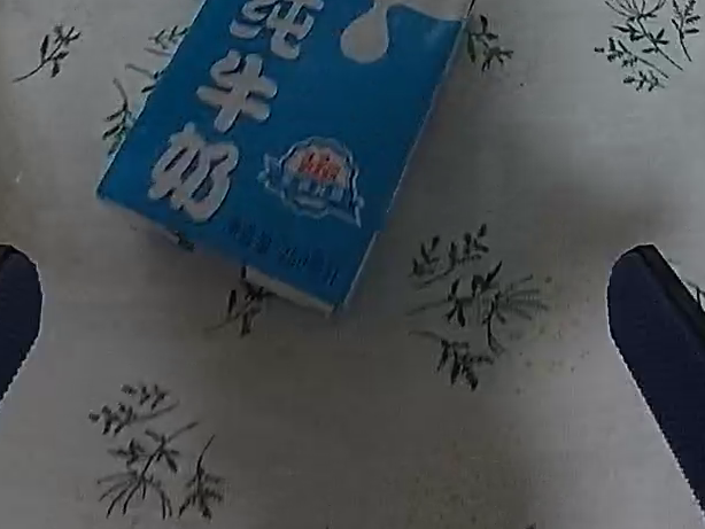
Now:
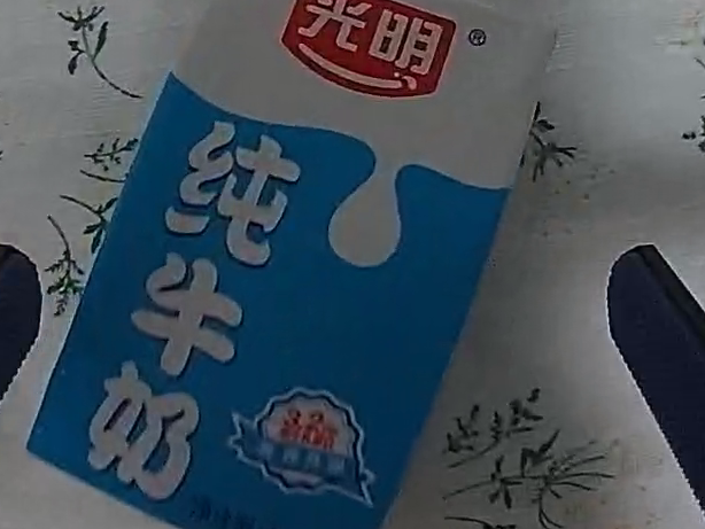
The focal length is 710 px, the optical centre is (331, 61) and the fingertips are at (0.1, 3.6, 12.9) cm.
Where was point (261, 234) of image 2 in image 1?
[294, 40]
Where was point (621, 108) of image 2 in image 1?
[548, 29]
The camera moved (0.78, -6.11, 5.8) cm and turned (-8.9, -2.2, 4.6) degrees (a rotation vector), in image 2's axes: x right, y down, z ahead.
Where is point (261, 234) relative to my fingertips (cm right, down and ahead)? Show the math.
Same point in image 1: (294, 40)
Lens distortion: small
Corrected for the turn = (294, 40) rotated by (8.9, 2.2, -4.6) degrees = (315, -70)
Shift in y = -70 - 234 = -304 px
Pixels from centre = -70 - 61 = -131 px
Depth = (focal length * move down - pixels from centre * move ahead) / shift = (710 * (-6.11) - (-131) * 5.8) / (-304) = (-4338.1 - (-759.8)) / (-304) = -3578.3 / (-304) = 11.8 cm
Right of the camera = (x - centre x) * depth / focal length = (261 - 331) * 11.8 / 710 = -1.2 cm
Down from the camera = (y - centre y) * depth / focal length = (234 - 61) * 11.8 / 710 = 2.9 cm
Offset = (right, down, depth) - fingertips = (-1.2, 2.9, 11.8) - (0.1, 3.6, 12.9) = (-1.3, -0.7, -1.1) cm
Would the fingertips close on that exact spot? yes
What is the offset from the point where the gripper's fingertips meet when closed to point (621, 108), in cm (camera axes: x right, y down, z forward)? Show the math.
Same point in image 1: (548, 29)
Lens distortion: large, but it mostly cancels out here
Corrected for the turn = (548, 29) rotated by (8.9, 2.2, -4.6) degrees = (575, -103)
Shift in y = -103 - 108 = -211 px
Pixels from centre = -103 - 61 = -164 px
Depth = (focal length * move down - pixels from centre * move ahead) / shift = (710 * (-6.11) - (-164) * 5.8) / (-211) = (-4338.1 - (-951.2)) / (-211) = -3386.9 / (-211) = 16.1 cm
Right of the camera ~ 7.0 cm
Down from the camera ~ 1.1 cm
Offset = (right, down, depth) - fingertips = (7.0, 1.1, 16.1) - (0.1, 3.6, 12.9) = (6.9, -2.5, 3.2) cm
Would the fingertips close on that exact spot? no
